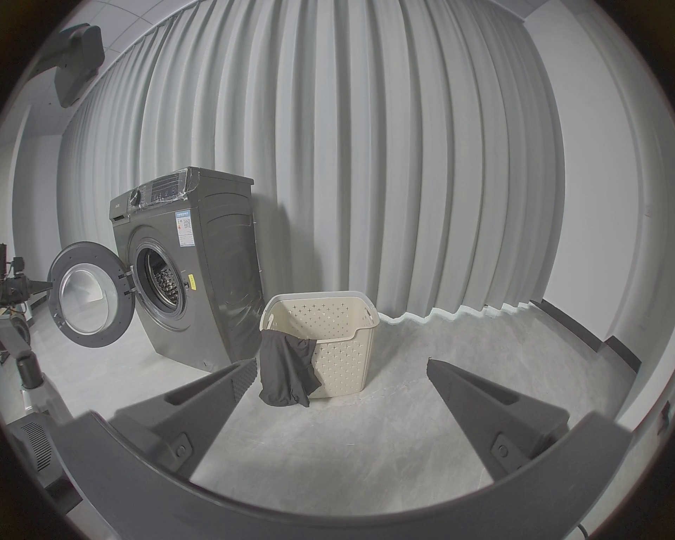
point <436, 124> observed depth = 74.4 cm
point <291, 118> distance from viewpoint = 75.4 cm
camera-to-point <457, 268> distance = 103.3 cm
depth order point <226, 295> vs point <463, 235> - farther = Point <463, 235>
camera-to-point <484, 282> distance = 104.0 cm
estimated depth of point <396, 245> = 99.5 cm
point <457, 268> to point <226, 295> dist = 124.6 cm
